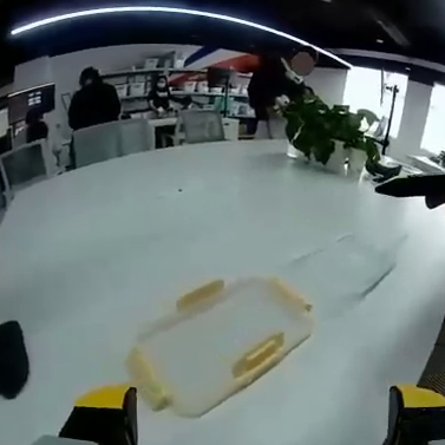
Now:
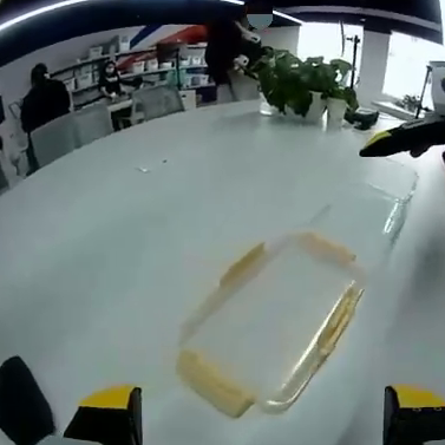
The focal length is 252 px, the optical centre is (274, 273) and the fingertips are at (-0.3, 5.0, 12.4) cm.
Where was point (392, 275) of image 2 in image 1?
[341, 331]
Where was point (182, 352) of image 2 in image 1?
[133, 352]
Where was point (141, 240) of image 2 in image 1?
[138, 255]
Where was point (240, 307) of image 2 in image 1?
[188, 329]
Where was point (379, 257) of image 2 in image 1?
[336, 313]
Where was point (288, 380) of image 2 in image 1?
[206, 395]
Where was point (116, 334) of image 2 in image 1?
[91, 327]
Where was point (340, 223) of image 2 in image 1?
[311, 275]
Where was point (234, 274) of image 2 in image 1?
[189, 301]
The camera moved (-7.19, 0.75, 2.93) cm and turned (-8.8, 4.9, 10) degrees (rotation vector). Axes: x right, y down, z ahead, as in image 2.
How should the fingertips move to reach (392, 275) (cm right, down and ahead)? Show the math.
Match in image 1: (341, 331)
Lens distortion: too large to triangulate
Depth by eye ≈ 26.1 cm
Right of the camera ≈ 13.3 cm
Down from the camera ≈ 0.3 cm
From the fingertips = (right, down, depth) − fingertips = (13.3, 0.3, 26.1) − (-0.3, 5.0, 12.4) = (13.6, -4.7, 13.7) cm
Is that point where the fingertips would close? no
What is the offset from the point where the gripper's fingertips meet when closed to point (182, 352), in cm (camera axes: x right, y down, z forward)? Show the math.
Match in image 1: (133, 352)
Lens distortion: too large to triangulate
Depth by eye ≈ 18.5 cm
Right of the camera ≈ -7.4 cm
Down from the camera ≈ 6.4 cm
From the fingertips = (right, down, depth) − fingertips = (-7.4, 6.4, 18.5) − (-0.3, 5.0, 12.4) = (-7.1, 1.4, 6.1) cm
Is that point where the fingertips would close? no
